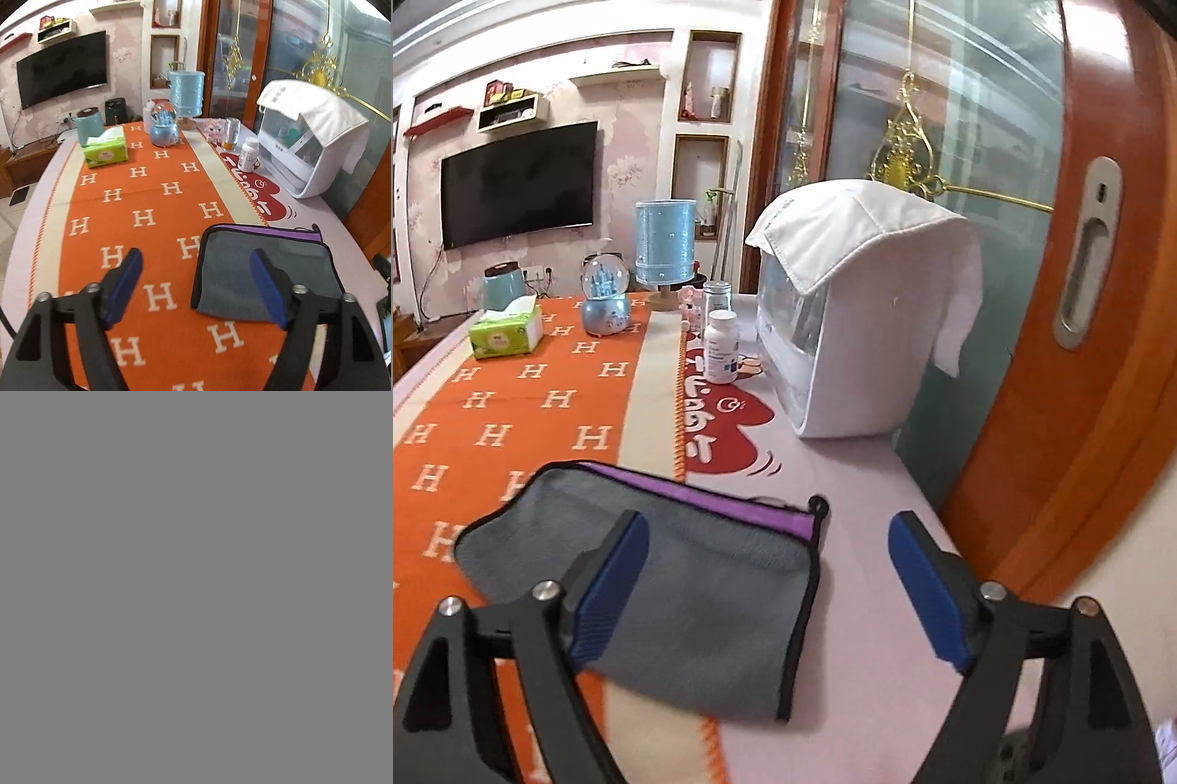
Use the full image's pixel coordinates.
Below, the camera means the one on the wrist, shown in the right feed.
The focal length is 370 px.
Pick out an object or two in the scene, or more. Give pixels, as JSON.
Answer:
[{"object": "orange door", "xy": [1129, 301]}]

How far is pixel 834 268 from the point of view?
0.301 metres

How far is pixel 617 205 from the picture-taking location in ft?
5.782

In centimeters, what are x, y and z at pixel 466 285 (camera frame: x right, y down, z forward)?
(-205.1, -74.3, 165.4)

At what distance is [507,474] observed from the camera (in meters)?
0.315

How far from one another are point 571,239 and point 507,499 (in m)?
2.048

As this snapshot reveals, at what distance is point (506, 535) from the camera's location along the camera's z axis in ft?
0.768

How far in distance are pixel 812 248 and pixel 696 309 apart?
412 millimetres

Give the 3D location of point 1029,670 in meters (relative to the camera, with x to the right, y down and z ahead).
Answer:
(0.224, 0.240, 0.200)

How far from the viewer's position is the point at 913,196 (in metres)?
0.313

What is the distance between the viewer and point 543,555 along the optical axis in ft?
0.782

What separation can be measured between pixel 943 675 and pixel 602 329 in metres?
0.722

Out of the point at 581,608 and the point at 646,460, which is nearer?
the point at 581,608

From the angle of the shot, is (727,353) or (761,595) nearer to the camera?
(761,595)

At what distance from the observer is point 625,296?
657 millimetres

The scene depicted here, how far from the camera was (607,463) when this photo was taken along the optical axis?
0.355m

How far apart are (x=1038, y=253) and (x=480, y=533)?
554 millimetres

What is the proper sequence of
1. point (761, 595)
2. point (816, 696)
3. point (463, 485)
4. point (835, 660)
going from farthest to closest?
point (463, 485) > point (761, 595) > point (835, 660) > point (816, 696)
